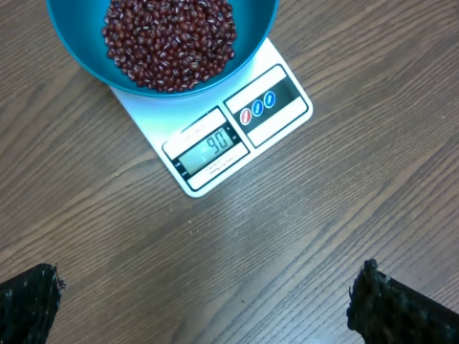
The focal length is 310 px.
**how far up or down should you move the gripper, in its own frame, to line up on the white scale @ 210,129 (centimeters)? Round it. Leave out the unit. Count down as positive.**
2

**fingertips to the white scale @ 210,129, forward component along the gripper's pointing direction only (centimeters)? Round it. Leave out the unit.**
22

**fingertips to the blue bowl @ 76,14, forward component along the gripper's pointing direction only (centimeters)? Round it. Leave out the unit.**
21

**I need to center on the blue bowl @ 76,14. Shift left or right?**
left

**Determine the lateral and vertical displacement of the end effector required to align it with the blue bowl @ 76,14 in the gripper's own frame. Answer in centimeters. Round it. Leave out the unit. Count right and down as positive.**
-11, -8

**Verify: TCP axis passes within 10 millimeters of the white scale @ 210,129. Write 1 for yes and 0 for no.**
0

